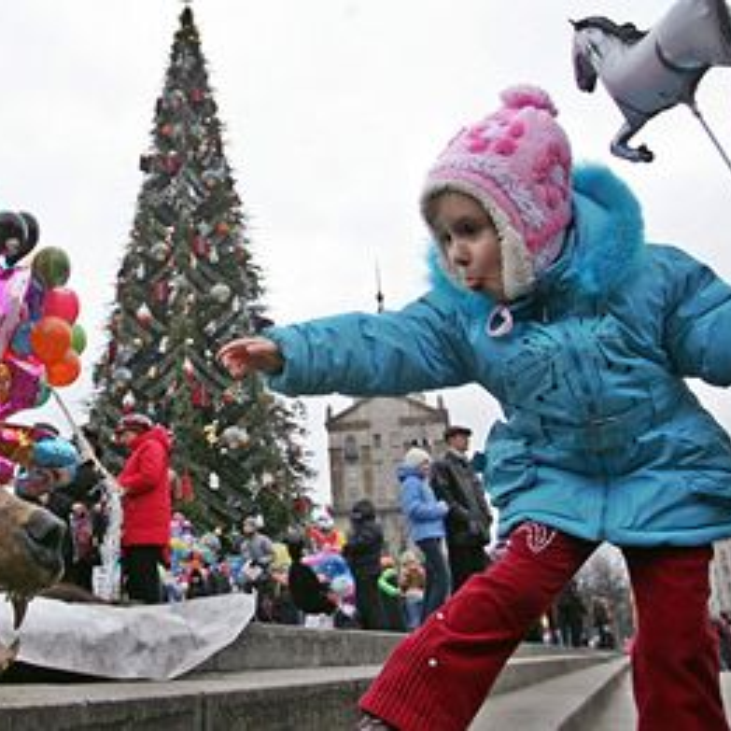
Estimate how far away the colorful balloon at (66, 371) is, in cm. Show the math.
Edges: (67, 351), (67, 387)
Physical size: about 27.0 cm
Apparent size = 387 - 351 = 36 px
Focal length: about 1010 px
Depth = focal length * physical size / apparent size = 1010 * 27.0 / 36 = 757.5 cm
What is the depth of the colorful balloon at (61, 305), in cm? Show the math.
Edges: (42, 305), (80, 305)
Physical size: about 28.2 cm
Apparent size = 80 - 42 = 38 px
Depth = focal length * physical size / apparent size = 1010 * 28.2 / 38 = 749.5 cm
